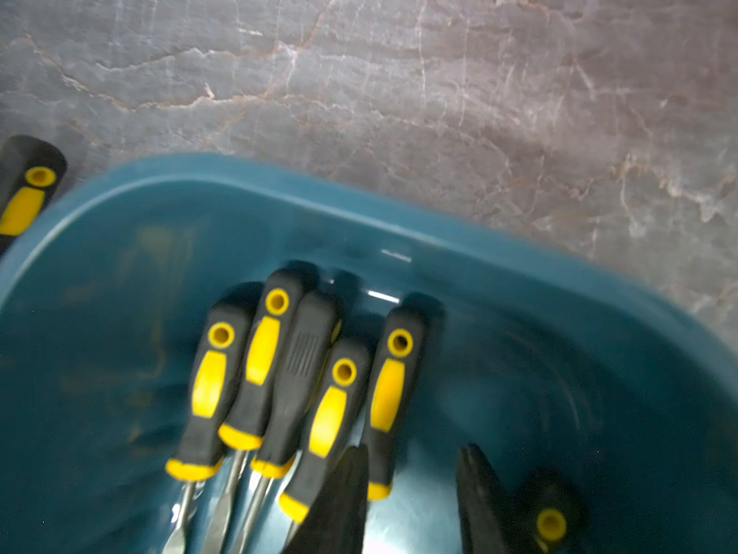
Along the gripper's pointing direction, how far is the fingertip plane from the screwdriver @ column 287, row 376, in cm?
2.0 cm
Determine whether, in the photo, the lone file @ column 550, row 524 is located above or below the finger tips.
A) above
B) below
B
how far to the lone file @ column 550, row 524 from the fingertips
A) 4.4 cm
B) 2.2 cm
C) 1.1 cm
A
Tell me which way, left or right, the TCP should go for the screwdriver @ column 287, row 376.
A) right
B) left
B
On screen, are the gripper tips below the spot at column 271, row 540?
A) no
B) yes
A
